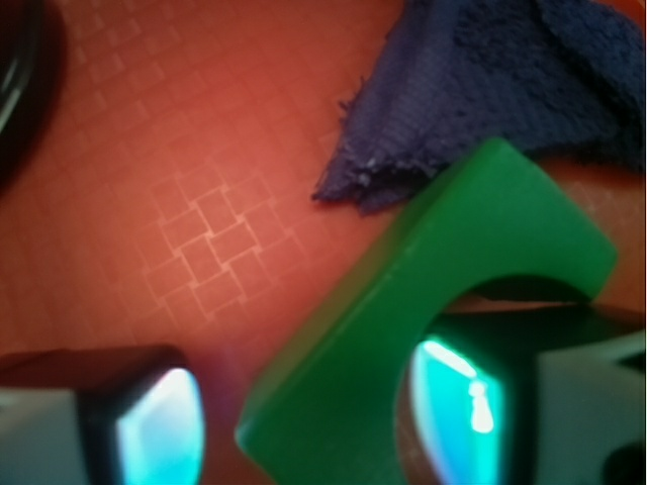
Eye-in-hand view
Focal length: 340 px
dist the arch block at pixel <404, 334> to the point at <161, 107> (metres)? Return JSON. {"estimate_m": 0.076}
dist the point at <169, 248> to the point at <354, 406> (metres)? Return JSON. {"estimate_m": 0.053}
dist the point at <250, 140> to the point at <65, 111> (metres)? Return JSON. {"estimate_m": 0.048}
dist the point at <632, 87> to the point at <616, 47> (metres)? Return JSON. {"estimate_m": 0.012}
I'd like the distance from the camera to the point at <65, 111>. Answer in metres. Return JSON. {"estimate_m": 0.079}
Say which is more distant from the camera: the arch block at pixel <404, 334> or the point at <250, 140>. Return JSON. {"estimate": "point at <250, 140>"}
